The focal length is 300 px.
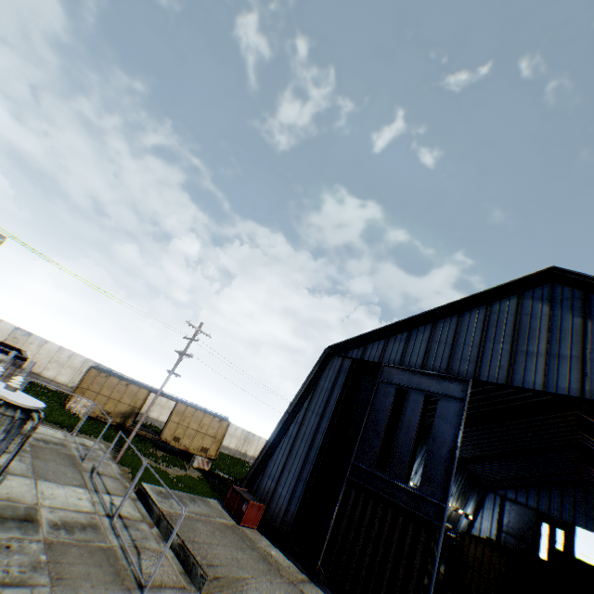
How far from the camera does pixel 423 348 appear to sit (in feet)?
54.4

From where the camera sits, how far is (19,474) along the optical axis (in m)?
11.2

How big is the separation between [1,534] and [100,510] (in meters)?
3.93

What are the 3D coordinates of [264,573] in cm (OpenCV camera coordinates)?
(-129, 1082, 1164)

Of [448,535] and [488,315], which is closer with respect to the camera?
[488,315]

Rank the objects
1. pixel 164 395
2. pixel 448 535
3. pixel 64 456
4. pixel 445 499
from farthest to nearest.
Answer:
1. pixel 448 535
2. pixel 164 395
3. pixel 64 456
4. pixel 445 499

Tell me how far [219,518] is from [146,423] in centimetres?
2083

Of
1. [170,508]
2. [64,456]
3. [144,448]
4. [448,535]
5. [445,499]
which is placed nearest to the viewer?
[445,499]

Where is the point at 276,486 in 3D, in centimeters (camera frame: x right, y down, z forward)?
(-120, 1094, 1712)

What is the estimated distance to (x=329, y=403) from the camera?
1819 centimetres

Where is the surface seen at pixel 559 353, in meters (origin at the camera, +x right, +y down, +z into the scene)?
(11.24, 2.41, 12.73)

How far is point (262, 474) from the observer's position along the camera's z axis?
18156 millimetres

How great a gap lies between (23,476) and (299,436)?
41.6 feet

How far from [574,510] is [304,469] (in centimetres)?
4853

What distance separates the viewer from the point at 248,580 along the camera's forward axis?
10.7m

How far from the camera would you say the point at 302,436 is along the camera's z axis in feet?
59.1

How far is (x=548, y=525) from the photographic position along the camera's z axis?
135 feet

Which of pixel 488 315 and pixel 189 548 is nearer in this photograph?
pixel 189 548

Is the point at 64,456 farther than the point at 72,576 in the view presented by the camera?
Yes

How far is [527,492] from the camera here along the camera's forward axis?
4428cm

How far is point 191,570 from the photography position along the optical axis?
10195mm

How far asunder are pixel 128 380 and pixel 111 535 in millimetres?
17258

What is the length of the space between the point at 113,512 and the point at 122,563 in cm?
324
